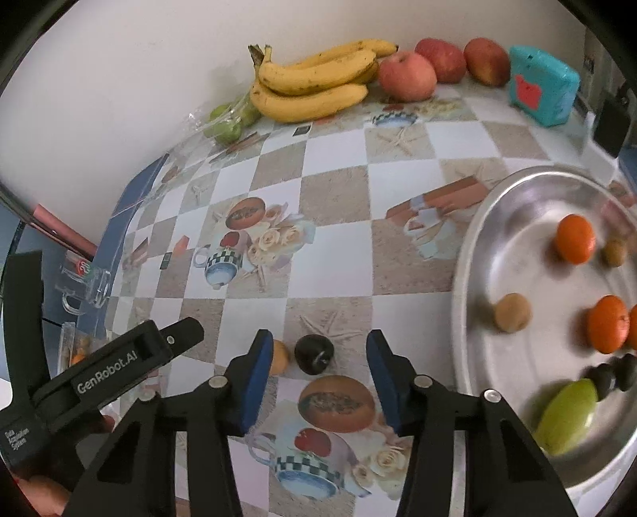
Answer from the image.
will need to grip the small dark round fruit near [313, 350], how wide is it 2.4 centimeters
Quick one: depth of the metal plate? 13.3 centimeters
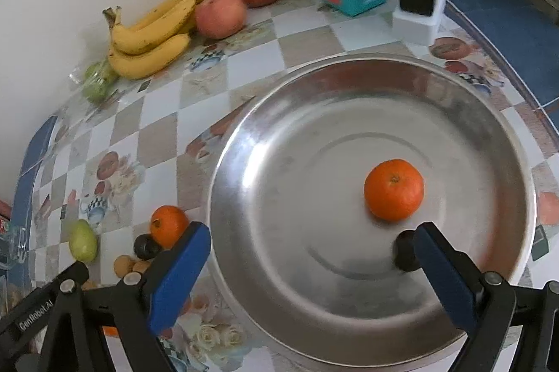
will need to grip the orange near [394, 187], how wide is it 4.0 centimeters
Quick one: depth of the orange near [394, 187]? 15.0 centimeters
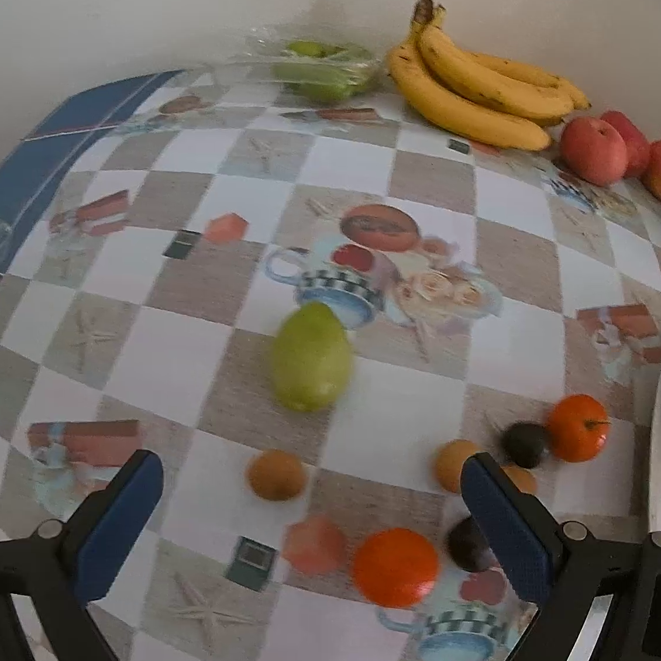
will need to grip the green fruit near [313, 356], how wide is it 3.7 centimeters
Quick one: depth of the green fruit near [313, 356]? 15.6 centimeters
